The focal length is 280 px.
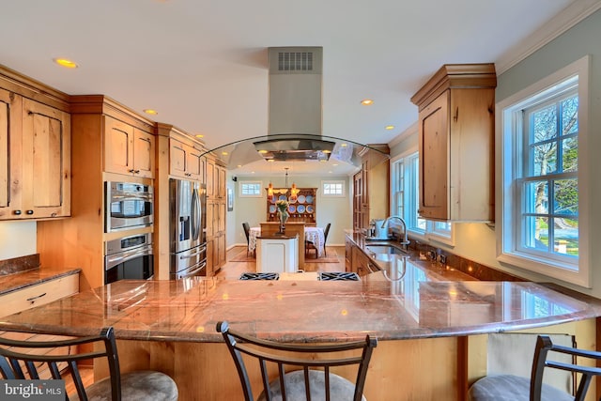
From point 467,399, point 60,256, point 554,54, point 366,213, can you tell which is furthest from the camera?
point 366,213

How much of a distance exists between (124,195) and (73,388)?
171cm

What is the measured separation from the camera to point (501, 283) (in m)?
1.59

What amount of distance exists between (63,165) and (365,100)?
280 centimetres

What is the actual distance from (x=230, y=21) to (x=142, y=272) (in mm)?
2844

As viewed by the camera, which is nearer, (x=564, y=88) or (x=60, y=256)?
(x=564, y=88)

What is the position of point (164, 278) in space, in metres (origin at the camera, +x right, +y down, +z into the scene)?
(-1.71, 0.98, 3.48)

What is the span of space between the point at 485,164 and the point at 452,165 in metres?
0.23

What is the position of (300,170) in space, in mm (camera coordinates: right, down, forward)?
(-14, -870, 8008)

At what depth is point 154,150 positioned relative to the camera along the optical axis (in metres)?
3.43

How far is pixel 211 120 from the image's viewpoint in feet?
10.5

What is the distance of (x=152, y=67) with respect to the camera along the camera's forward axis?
1932mm

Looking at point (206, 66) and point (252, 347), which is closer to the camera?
point (252, 347)

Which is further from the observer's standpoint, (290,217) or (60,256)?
(290,217)

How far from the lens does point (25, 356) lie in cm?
83

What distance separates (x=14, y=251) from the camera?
2.38m

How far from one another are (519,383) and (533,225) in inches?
40.9

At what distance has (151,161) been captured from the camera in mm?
3402

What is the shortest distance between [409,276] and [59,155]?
3.08 metres

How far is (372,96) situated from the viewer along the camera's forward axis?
8.02 feet

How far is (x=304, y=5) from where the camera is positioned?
4.39 feet

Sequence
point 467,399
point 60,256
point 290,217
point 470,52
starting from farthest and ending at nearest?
point 290,217
point 60,256
point 470,52
point 467,399

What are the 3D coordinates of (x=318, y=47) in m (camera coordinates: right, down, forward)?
(0.11, -0.94, 1.70)
